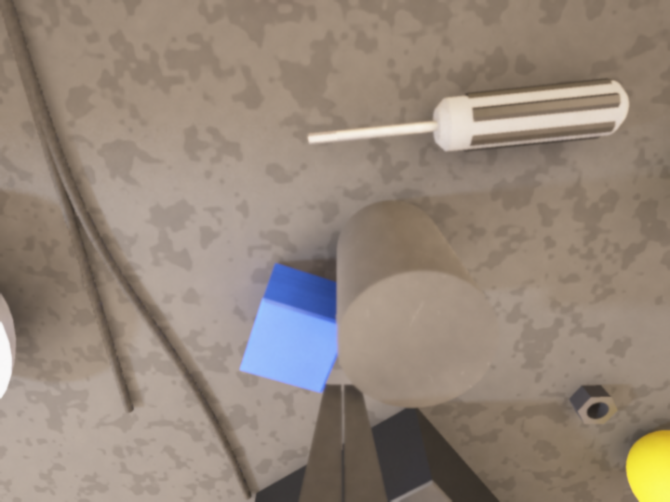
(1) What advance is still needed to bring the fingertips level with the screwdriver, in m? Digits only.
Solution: 0.038
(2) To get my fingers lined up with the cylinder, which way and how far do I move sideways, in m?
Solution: right: 0.017
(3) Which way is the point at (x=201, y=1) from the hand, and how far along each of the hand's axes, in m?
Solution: left: 0.049, up: 0.118, forward: 0.056
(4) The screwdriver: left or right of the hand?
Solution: right
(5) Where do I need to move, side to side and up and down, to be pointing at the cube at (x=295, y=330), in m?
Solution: left: 0.017, up: 0.009
